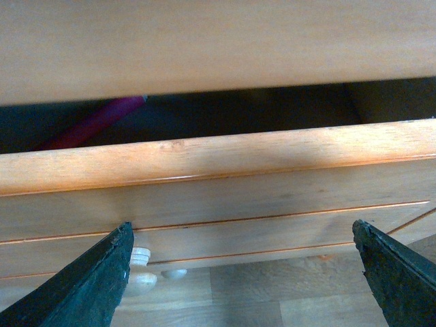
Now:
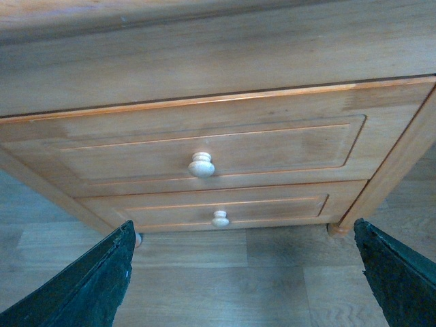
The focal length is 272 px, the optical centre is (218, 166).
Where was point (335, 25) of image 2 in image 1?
out of view
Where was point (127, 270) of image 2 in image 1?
on the gripper
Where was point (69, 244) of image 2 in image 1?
out of view
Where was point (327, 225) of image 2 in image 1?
hidden
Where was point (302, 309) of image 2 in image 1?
out of view
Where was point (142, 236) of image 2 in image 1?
hidden
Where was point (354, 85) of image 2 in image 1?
out of view
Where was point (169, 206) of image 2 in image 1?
hidden
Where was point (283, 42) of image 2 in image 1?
out of view
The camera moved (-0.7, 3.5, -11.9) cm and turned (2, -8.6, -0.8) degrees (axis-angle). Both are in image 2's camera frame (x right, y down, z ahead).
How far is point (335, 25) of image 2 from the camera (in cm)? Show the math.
Match in image 1: out of view, so can't triangulate
Depth ≈ 15.5 cm
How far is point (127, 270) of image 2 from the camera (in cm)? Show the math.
Match in image 1: it moves with the camera, so can't triangulate
Depth ≈ 9.2 cm
